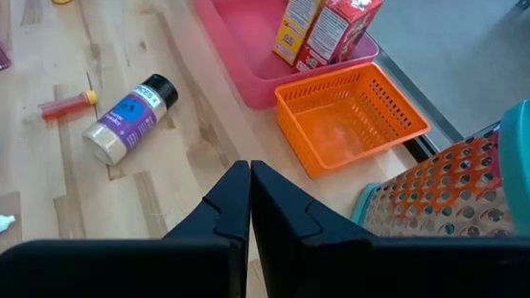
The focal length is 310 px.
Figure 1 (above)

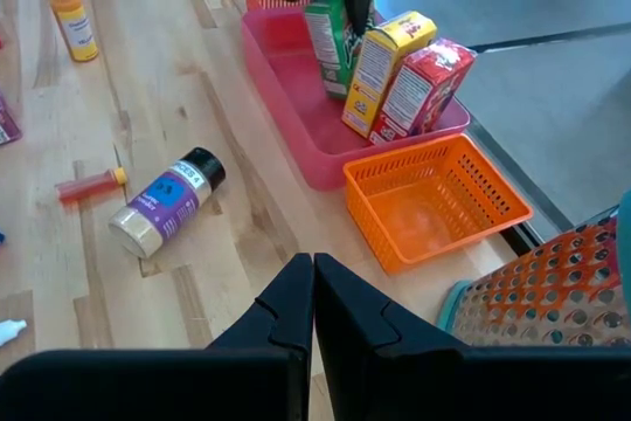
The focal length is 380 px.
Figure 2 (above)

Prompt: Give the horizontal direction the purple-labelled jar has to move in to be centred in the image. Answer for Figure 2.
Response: right

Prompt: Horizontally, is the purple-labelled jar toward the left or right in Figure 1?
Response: left

